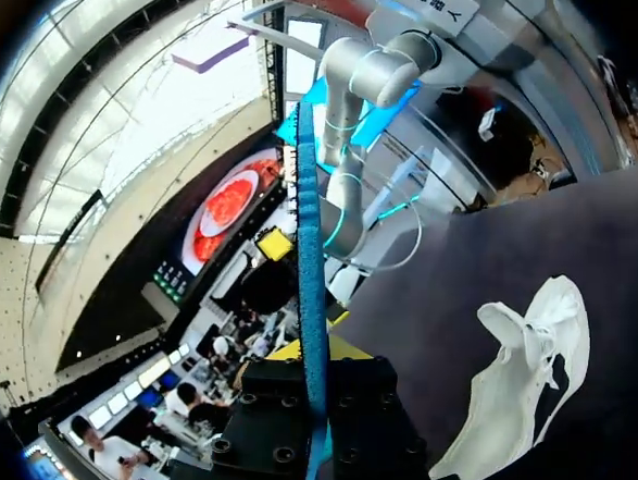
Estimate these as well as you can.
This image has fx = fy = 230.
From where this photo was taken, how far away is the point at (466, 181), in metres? Estimated at 1.752 metres.
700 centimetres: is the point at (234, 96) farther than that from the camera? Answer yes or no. No
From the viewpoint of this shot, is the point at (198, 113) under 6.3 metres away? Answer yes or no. Yes
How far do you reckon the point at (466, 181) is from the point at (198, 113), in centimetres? roughly 545.1 centimetres
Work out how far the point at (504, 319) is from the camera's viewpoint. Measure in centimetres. Depth: 13.3 centimetres.
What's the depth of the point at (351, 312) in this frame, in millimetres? The depth is 905 millimetres.
